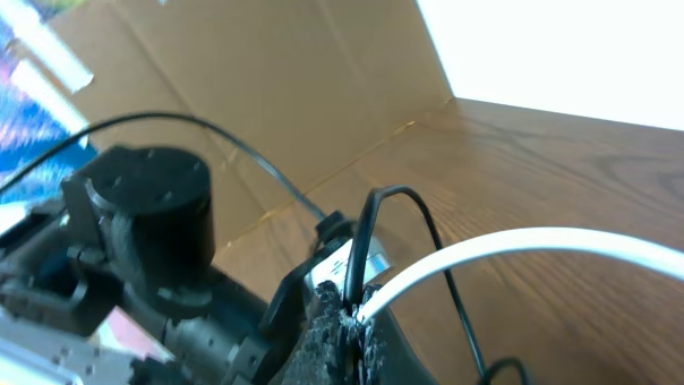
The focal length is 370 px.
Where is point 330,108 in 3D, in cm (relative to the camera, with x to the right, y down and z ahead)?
(-3.0, -21.2, 92.1)

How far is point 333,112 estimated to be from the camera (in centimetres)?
92.6

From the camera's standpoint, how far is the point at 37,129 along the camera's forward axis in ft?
2.460

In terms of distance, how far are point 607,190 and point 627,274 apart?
14.8 centimetres

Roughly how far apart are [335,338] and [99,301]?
21.2 cm

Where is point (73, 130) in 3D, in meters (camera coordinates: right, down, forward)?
(-0.566, -0.130, 0.768)

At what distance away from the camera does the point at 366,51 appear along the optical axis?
0.901 m

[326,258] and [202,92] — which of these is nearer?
[326,258]

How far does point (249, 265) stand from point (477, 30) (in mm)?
711

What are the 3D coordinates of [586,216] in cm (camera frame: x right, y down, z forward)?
(32.0, 3.2, 47.6)

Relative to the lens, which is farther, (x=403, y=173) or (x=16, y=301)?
(x=403, y=173)

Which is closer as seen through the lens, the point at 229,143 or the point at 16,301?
the point at 16,301

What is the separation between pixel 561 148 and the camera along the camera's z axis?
0.610 m

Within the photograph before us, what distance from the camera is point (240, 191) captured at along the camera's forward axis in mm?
925

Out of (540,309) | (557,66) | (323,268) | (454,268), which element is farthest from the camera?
(557,66)

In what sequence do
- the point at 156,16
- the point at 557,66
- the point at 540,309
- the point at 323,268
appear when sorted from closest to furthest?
1. the point at 323,268
2. the point at 540,309
3. the point at 557,66
4. the point at 156,16

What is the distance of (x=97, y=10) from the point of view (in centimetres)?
71.0

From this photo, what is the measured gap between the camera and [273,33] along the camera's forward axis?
2.697 feet

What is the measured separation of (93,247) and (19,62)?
2.464 feet

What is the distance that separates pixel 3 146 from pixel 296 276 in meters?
0.868

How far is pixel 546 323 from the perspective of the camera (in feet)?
1.284

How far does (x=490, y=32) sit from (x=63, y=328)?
81.3 cm

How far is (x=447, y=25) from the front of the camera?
33.74 inches
